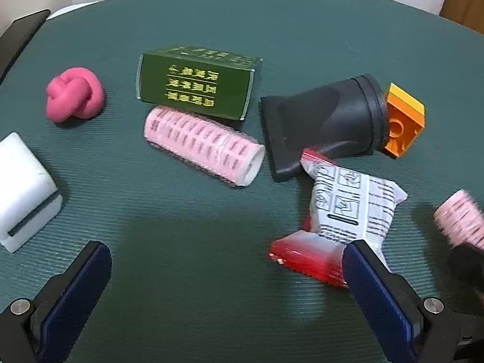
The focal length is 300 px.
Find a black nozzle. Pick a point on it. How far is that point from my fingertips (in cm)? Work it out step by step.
Where the fingertips would meet: at (228, 234), depth ~ 13.1 cm
Black nozzle: at (340, 118), depth ~ 16.2 cm
Ahead = object depth - fingertip depth = 16.2 - 13.1 = 3.1 cm
Right of the fingertips ~ 6.5 cm
Down from the fingertips ~ -5.7 cm
Total distance = sqrt(ahead**2 + right**2 + down**2) = sqrt(3.1**2 + 6.5**2 + (-5.7)**2) = 9.2 cm
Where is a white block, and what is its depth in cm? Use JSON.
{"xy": [17, 194], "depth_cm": 12.5}
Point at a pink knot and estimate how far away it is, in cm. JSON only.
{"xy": [76, 93], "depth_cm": 19.1}
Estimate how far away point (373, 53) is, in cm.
24.0
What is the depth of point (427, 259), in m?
0.142
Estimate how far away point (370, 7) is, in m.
0.270
